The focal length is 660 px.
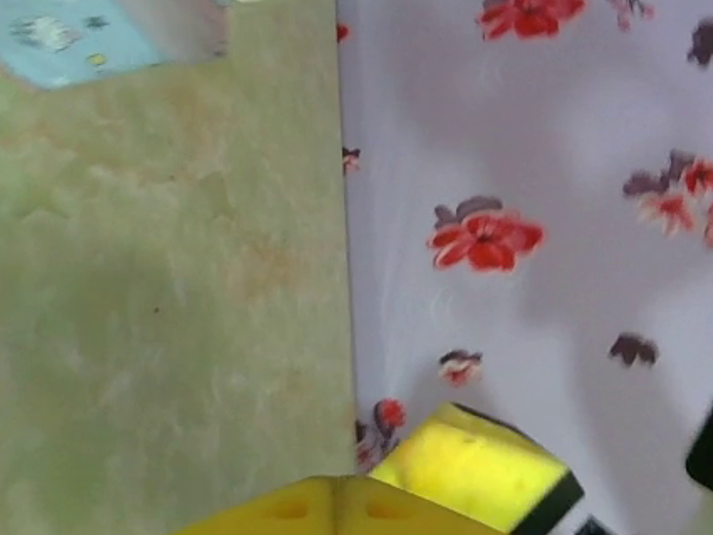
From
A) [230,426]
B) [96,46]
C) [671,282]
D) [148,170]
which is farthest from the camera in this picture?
[671,282]

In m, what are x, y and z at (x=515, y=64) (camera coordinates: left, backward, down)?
(-0.178, -0.746, -0.228)

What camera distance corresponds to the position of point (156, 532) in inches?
11.00

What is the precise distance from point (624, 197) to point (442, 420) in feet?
1.908

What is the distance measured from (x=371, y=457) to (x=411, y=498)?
0.619m

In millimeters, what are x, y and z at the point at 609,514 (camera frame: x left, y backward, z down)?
(-231, -610, 225)

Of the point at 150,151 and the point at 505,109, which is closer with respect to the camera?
the point at 150,151

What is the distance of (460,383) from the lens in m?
0.672

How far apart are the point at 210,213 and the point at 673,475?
490mm

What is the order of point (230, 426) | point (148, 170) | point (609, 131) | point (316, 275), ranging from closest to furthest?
point (148, 170) → point (230, 426) → point (316, 275) → point (609, 131)

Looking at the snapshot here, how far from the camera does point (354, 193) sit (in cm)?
75.3

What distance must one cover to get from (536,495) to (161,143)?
0.238 meters

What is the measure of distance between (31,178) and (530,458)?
191 mm

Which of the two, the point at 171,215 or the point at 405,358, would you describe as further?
the point at 405,358

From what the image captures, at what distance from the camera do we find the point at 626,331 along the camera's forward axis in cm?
64.7

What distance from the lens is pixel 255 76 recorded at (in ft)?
1.550

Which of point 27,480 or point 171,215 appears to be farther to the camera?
point 171,215

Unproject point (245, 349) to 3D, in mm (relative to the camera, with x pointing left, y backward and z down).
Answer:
(67, -396, 49)

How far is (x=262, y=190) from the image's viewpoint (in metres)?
0.455

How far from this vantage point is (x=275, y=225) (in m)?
0.473

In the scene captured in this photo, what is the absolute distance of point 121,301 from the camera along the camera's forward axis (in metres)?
0.276

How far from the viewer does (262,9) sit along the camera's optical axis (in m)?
0.504

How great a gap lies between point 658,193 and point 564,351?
0.186m
